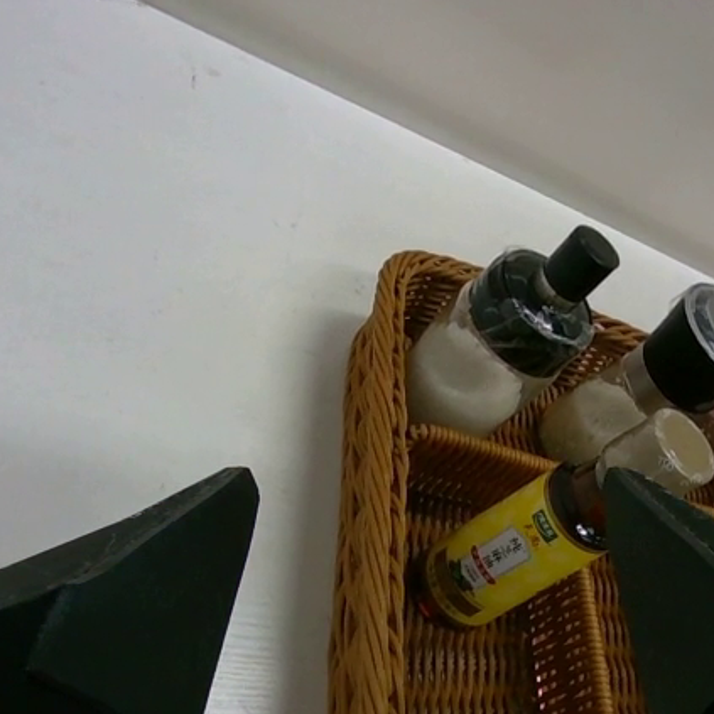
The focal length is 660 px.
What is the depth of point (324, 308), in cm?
39.2
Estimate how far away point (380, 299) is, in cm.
33.0
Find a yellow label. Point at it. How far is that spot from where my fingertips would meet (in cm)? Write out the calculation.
Where the fingertips would meet: pixel (425, 482), depth ≈ 14.9 cm
Yellow label: pixel (510, 552), depth ≈ 25.8 cm
Ahead = object depth - fingertip depth = 25.8 - 14.9 = 10.9 cm
Right of the fingertips ≈ 3.0 cm
Down from the fingertips ≈ 4.0 cm
Straight-line distance = √(ahead² + right² + down²) = √(10.9² + 3.0² + 4.0²) = 12.0 cm
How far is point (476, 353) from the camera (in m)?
0.301
